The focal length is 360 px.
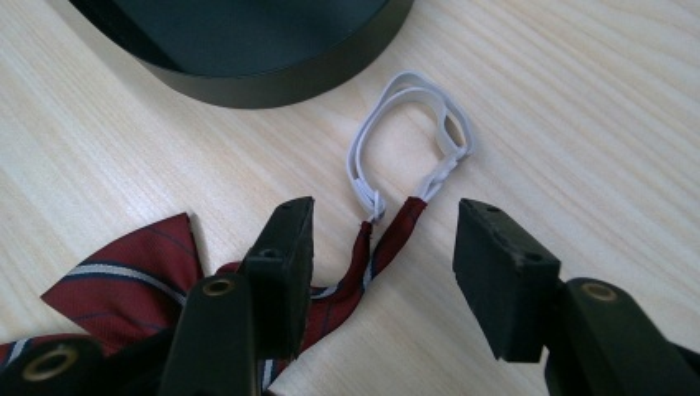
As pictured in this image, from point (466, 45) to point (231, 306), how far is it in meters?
0.150

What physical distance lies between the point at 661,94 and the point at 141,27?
0.236 metres

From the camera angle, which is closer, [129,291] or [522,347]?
[522,347]

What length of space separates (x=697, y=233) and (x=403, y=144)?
12.1 centimetres

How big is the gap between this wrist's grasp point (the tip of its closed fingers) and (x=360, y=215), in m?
0.039

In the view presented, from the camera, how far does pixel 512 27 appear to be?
6.32 inches

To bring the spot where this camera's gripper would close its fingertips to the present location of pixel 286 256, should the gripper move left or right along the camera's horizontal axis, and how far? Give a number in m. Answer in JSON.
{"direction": "left", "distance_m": 0.021}

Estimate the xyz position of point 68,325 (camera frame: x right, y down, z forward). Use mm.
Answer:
(-119, 54, 151)

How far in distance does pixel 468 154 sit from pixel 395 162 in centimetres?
3.0

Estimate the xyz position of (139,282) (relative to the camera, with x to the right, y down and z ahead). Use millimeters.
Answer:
(-81, 33, 138)

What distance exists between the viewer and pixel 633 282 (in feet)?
0.459

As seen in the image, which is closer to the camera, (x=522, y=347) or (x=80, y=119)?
(x=522, y=347)

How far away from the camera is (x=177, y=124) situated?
0.534 ft

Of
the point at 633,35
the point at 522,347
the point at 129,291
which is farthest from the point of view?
the point at 633,35

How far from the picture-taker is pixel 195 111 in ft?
0.536

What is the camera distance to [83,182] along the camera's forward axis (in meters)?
0.161

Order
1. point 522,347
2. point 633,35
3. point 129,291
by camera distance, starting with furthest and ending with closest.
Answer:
point 633,35
point 129,291
point 522,347

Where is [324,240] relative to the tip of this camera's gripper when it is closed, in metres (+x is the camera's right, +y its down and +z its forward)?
(-0.019, 0.011, 0.038)

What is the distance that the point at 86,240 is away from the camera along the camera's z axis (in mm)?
156

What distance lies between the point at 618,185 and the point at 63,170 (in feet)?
0.793

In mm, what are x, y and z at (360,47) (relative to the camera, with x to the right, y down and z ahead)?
(5, -60, 143)

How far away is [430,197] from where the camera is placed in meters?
0.149

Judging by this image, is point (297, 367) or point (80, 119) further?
point (80, 119)

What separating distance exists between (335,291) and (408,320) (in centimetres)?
3.2

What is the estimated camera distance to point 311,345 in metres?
0.139

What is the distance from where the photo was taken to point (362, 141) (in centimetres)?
15.0

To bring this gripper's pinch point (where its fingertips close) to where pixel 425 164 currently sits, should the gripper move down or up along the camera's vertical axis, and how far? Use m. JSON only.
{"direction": "up", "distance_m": 0.021}
